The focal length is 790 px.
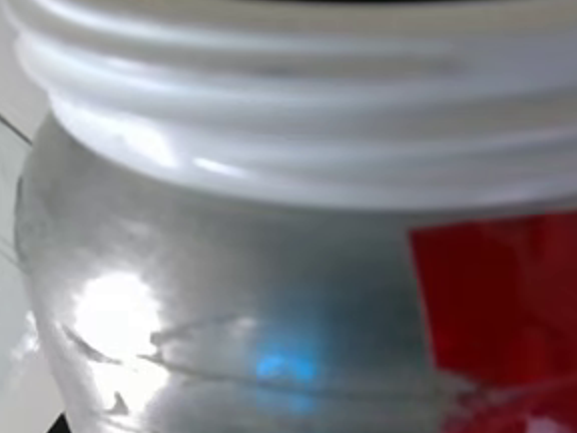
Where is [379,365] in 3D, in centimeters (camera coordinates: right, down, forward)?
(0.6, 1.0, 5.0)

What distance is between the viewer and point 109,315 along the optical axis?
0.06 m

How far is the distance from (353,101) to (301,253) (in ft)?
0.03

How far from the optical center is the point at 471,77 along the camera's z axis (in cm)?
4.6

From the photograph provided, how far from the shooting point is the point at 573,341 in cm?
5.1

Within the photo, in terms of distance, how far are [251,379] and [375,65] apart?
0.071ft

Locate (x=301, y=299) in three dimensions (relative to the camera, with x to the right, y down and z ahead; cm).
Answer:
(0.1, 0.5, 5.1)

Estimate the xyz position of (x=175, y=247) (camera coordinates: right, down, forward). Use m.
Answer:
(-0.008, 0.002, 0.054)

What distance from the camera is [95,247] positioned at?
0.189 ft

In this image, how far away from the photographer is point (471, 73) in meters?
0.05

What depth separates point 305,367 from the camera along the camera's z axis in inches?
1.99

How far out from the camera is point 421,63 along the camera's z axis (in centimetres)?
4.6

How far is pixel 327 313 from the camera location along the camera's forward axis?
5.0 centimetres

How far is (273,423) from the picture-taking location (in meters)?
0.05
